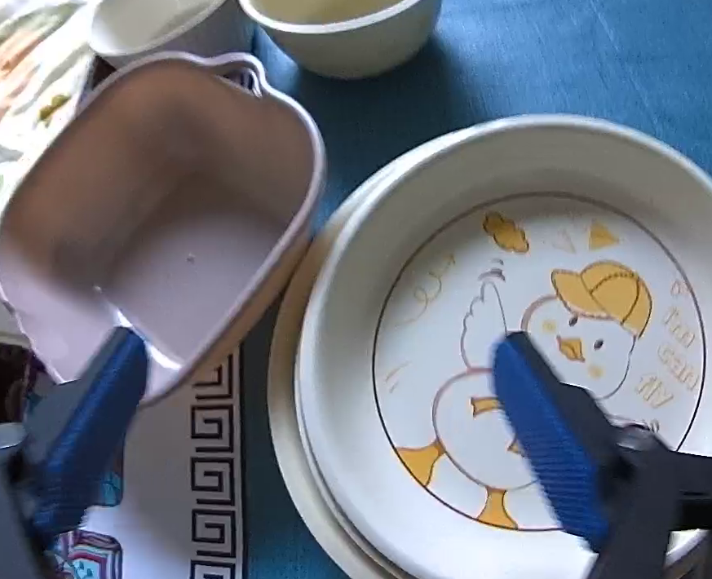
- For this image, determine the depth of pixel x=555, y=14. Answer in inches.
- Approximately 11.7 inches
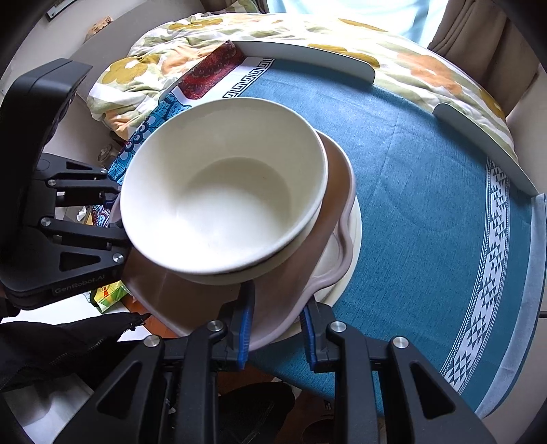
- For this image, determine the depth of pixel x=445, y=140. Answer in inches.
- Approximately 8.4 inches
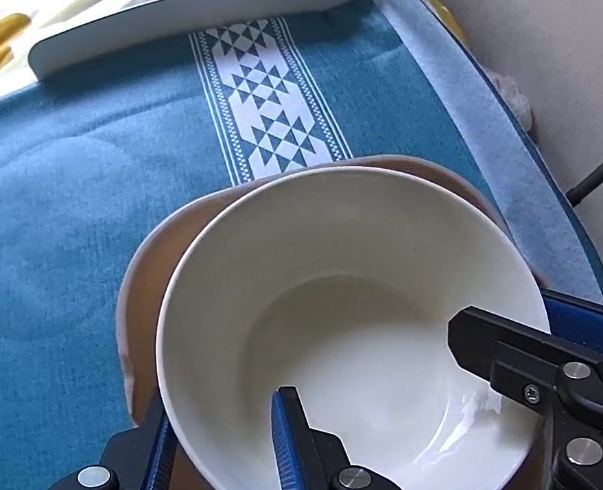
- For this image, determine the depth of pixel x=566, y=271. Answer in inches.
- Approximately 8.0 inches
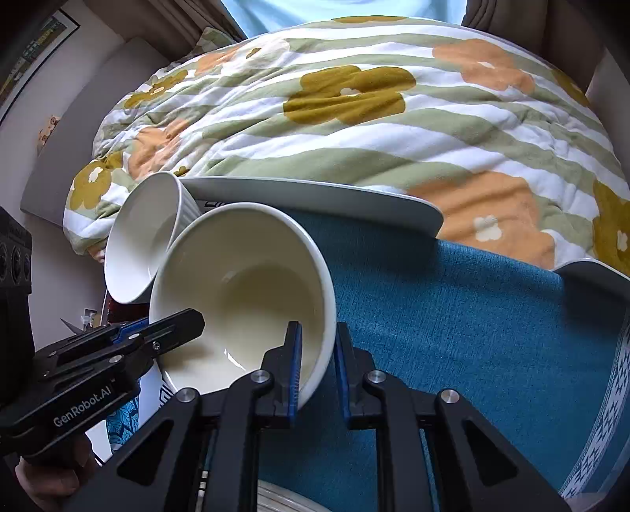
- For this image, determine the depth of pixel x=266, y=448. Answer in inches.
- Approximately 5.6 inches
